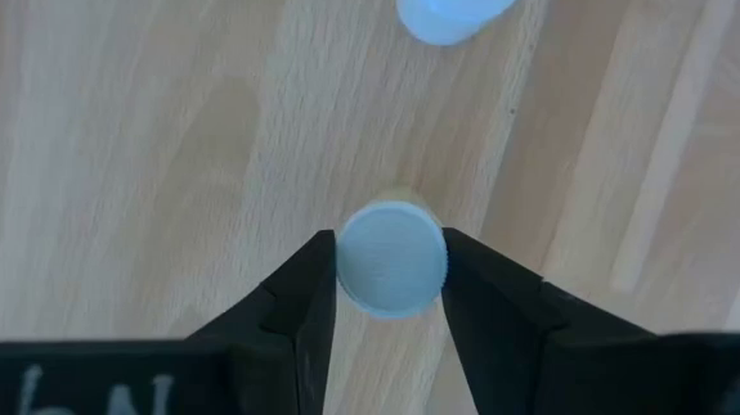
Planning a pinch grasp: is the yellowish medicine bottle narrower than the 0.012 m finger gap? No.
